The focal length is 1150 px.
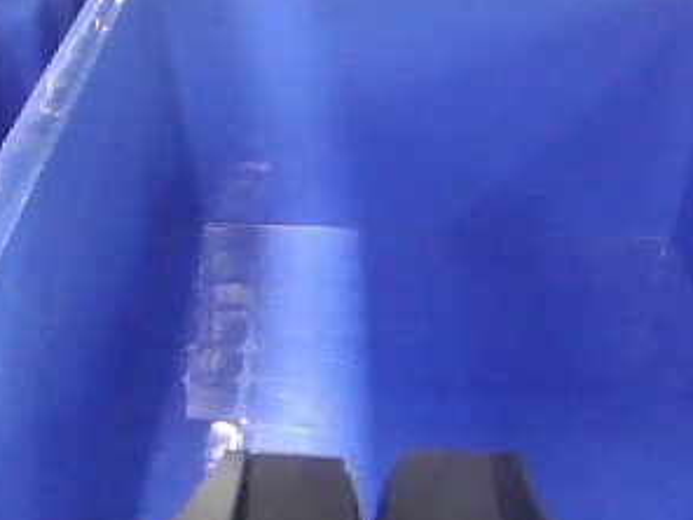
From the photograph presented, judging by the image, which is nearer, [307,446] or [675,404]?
[307,446]

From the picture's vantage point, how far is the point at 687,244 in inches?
25.86

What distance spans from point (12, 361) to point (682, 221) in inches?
16.76

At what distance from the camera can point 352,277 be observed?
2.100 ft

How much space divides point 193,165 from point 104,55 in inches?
7.01

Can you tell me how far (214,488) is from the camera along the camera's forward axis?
11.1 cm

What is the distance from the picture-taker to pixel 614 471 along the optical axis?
512mm

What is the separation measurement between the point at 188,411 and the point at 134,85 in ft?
0.51

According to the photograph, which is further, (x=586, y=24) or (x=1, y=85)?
(x=586, y=24)

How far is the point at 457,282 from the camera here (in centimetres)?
64.0

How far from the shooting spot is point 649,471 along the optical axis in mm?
513

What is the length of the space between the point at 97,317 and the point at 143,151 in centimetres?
12.4

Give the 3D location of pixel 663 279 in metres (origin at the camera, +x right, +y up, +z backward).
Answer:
(0.177, -0.011, -0.649)

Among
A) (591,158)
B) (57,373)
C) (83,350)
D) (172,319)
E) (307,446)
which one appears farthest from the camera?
(591,158)

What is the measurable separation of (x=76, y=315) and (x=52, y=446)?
0.187 feet

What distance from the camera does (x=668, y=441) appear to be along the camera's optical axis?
20.89 inches

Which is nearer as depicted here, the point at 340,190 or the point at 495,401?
the point at 495,401

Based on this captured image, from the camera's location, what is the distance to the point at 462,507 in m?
0.11

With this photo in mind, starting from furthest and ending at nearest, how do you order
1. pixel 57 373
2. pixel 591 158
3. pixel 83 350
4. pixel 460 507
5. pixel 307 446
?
pixel 591 158 → pixel 307 446 → pixel 83 350 → pixel 57 373 → pixel 460 507

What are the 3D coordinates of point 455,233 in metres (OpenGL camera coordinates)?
(0.064, 0.016, -0.682)

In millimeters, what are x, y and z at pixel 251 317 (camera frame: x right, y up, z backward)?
(-50, -30, -602)

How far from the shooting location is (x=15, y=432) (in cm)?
36.3

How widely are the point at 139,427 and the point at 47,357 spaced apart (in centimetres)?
12.9
